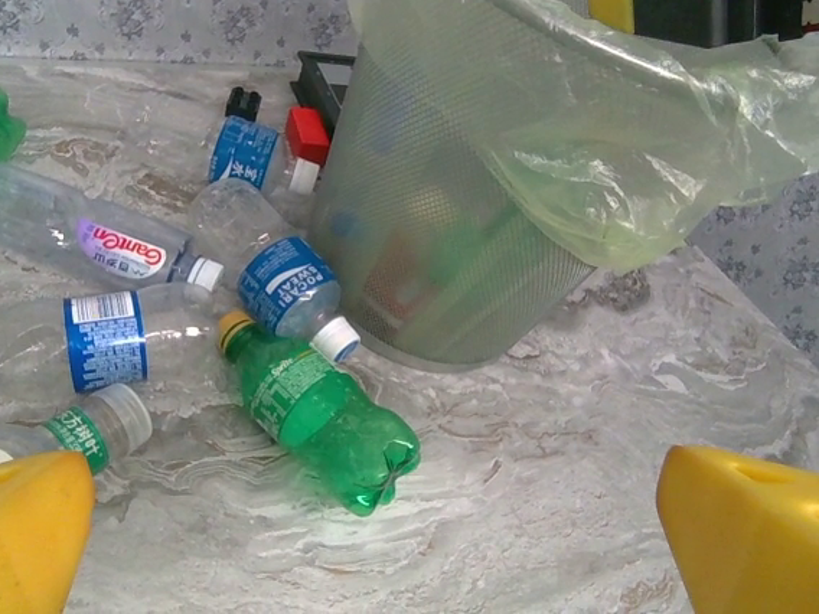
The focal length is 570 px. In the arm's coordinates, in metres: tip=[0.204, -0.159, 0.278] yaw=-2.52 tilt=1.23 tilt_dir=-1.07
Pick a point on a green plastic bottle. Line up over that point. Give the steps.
Green plastic bottle: at (325, 412)
Spot straight below the gripper: below the image
Error right in the image ≈ 0.040 m
Error up in the image ≈ 0.131 m
Image right, in the arm's axes = (cos(yaw), sin(yaw)) = (cos(-2.52), sin(-2.52)) = (-0.813, -0.582)
Image up, in the arm's axes = (-sin(yaw), cos(yaw)) = (0.582, -0.813)
Move = error right × image right + error up × image up = 0.040 × (-0.813, -0.582) + 0.131 × (0.582, -0.813) = (0.044, -0.130) m
New position = tip + move = (0.204, -0.159) + (0.044, -0.130) = (0.248, -0.289) m
Length of the move = √(0.044² + (-0.130)²) = 0.137 m
Lined up before the move (within 0.02 m)? 0.137 ≥ 0.02, so no
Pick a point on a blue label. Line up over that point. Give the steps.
Blue label: at (113, 340)
Spot straight below the gripper: below the image
Error right in the image ≈ -0.087 m
Error up in the image ≈ 0.156 m
Image right, in the arm's axes = (cos(yaw), sin(yaw)) = (cos(-2.52), sin(-2.52)) = (-0.813, -0.582)
Image up, in the arm's axes = (-sin(yaw), cos(yaw)) = (0.582, -0.813)
Move = error right × image right + error up × image up = -0.087 × (-0.813, -0.582) + 0.156 × (0.582, -0.813) = (0.162, -0.076) m
New position = tip + move = (0.204, -0.159) + (0.162, -0.076) = (0.366, -0.235) m
Length of the move = √(0.162² + (-0.076)²) = 0.179 m
Lined up before the move (within 0.02 m)? 0.179 ≥ 0.02, so no
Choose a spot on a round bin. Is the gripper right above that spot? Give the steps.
Round bin: at (444, 239)
Spot straight below the gripper: below the image
Error right in the image ≈ 0.091 m
Error up in the image ≈ 0.218 m
Image right, in the arm's axes = (cos(yaw), sin(yaw)) = (cos(-2.52), sin(-2.52)) = (-0.813, -0.582)
Image up, in the arm's axes = (-sin(yaw), cos(yaw)) = (0.582, -0.813)
Move = error right × image right + error up × image up = 0.091 × (-0.813, -0.582) + 0.218 × (0.582, -0.813) = (0.053, -0.230) m
New position = tip + move = (0.204, -0.159) + (0.053, -0.230) = (0.257, -0.389) m
Length of the move = √(0.053² + (-0.230)²) = 0.236 m
Lined up (within 0.02 m)? 0.236 ≥ 0.02, so no
